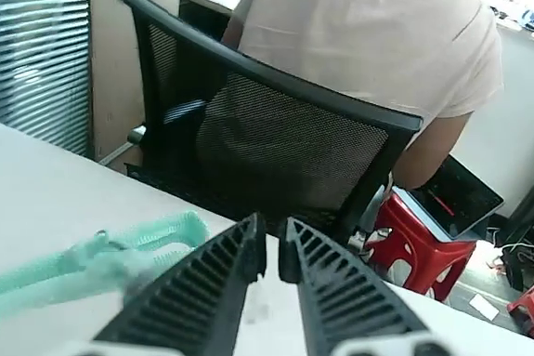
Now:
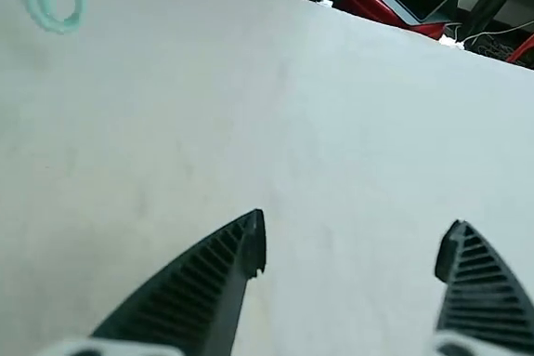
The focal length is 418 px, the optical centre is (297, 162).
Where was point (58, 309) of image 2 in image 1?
out of view
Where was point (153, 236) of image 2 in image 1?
out of view
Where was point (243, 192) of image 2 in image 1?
out of view
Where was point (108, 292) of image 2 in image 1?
out of view
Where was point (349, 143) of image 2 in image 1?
out of view
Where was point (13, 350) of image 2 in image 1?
out of view
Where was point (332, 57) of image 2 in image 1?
hidden
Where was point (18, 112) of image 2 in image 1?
hidden
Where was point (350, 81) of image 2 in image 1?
hidden
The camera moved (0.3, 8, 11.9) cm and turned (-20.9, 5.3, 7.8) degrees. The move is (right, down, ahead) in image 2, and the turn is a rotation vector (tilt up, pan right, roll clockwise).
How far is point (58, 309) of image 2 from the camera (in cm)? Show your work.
In image 1: out of view, so can't triangulate
Depth: about 21.0 cm
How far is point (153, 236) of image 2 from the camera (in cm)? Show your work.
In image 1: out of view, so can't triangulate
Depth: about 24.8 cm
